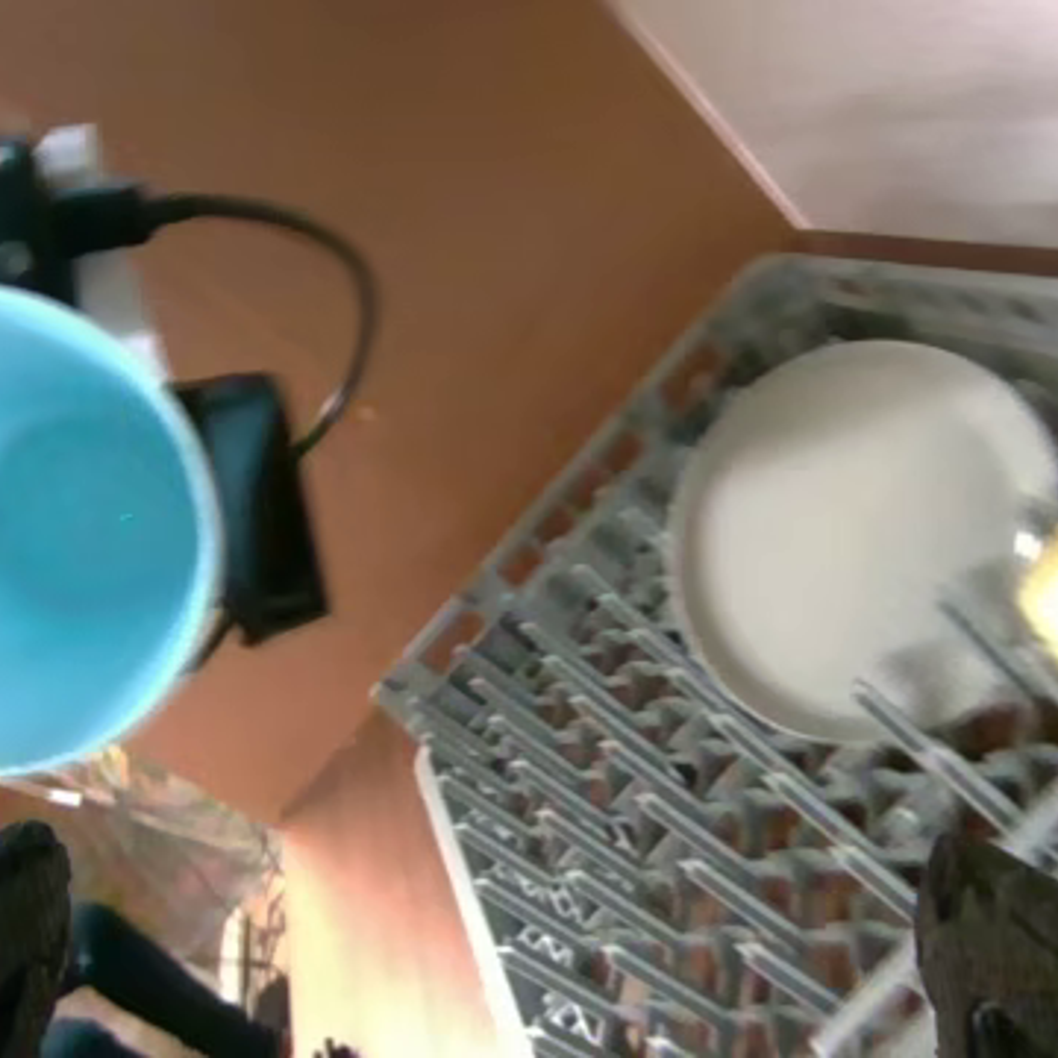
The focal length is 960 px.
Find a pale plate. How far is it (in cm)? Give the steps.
Position in the image: (871, 530)
Edge pixels: (788, 730), (920, 344)
Apparent span = √((920 − 788)² + (730 − 344)²) = 408 px
True span ≈ 18.6 cm
Distance = focal length × true span / apparent span = 960 × 18.6 / 408 = 43.8 cm
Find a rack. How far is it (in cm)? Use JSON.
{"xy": [792, 853], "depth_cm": 47.8}
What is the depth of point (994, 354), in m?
0.553
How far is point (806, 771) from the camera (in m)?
0.509
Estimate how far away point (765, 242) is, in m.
0.918
